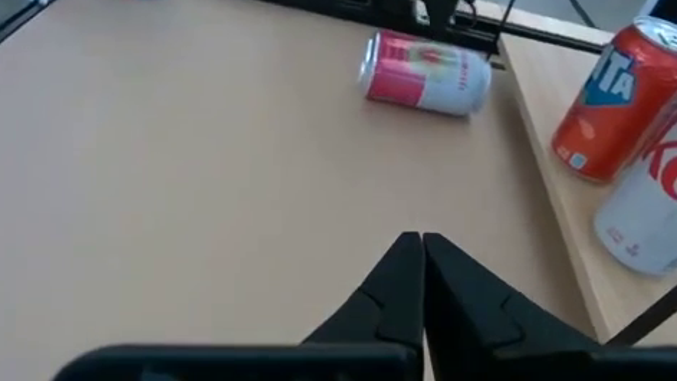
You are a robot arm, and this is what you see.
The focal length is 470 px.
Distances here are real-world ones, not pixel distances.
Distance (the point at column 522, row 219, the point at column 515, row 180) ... 2 in
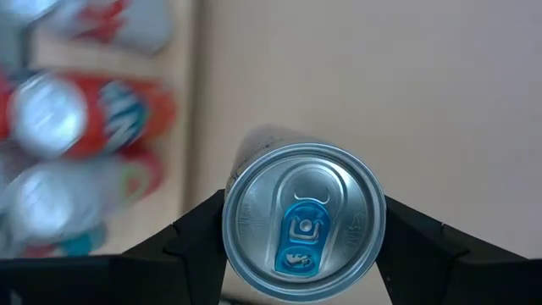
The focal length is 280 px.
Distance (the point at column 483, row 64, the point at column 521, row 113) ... 3 in
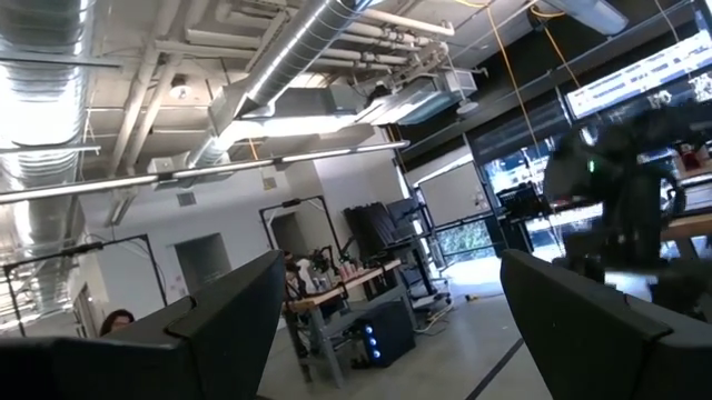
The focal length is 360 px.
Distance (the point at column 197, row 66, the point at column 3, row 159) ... 53 in
